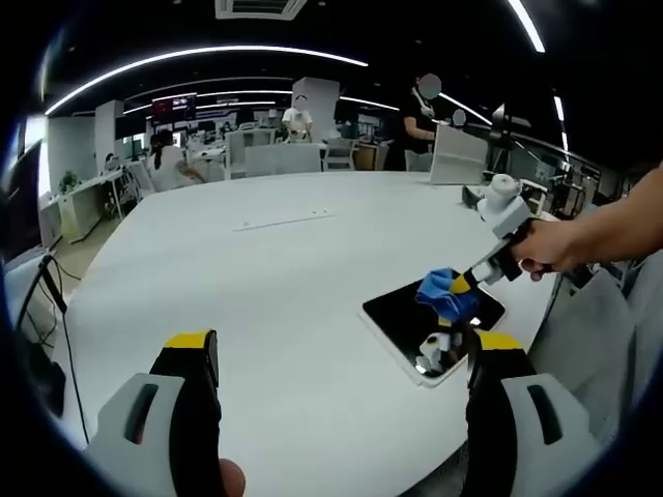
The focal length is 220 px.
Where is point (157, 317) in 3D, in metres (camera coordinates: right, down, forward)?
(-0.306, 0.118, 0.258)

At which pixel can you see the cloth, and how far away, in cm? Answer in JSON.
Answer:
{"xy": [448, 295], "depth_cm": 30.7}

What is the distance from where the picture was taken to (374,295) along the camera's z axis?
363 mm

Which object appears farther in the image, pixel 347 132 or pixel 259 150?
pixel 347 132

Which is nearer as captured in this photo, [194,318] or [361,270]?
[194,318]

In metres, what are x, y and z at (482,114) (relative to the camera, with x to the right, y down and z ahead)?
(3.466, -3.239, 3.789)

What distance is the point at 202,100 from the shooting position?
345.3 centimetres

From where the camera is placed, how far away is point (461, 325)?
0.29 meters

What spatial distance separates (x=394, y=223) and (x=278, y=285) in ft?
1.37

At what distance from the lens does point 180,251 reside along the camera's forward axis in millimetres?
439

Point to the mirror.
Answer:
(402,319)

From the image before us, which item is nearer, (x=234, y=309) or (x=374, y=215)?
(x=234, y=309)

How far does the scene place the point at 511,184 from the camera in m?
0.21

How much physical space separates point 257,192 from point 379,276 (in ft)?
2.27

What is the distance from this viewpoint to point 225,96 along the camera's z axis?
3648 mm

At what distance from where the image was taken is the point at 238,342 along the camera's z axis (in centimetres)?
25.6

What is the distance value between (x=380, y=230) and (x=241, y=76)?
4984 mm

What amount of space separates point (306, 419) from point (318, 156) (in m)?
1.34

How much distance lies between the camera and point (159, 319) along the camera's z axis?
0.26m
